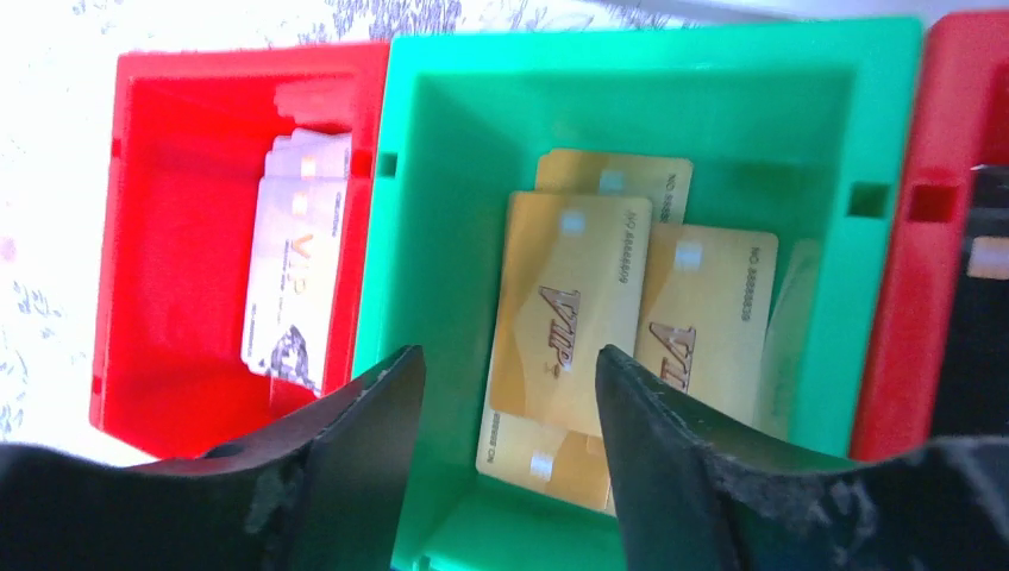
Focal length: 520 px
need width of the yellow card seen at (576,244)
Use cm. 5.2 cm.
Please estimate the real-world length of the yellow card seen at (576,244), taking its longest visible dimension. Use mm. 85 mm.
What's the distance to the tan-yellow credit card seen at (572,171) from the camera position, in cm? 19.3 cm.
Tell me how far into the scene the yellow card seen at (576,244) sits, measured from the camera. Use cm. 18.7 cm.
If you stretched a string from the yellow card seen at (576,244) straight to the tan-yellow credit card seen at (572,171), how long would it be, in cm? 2.9 cm.
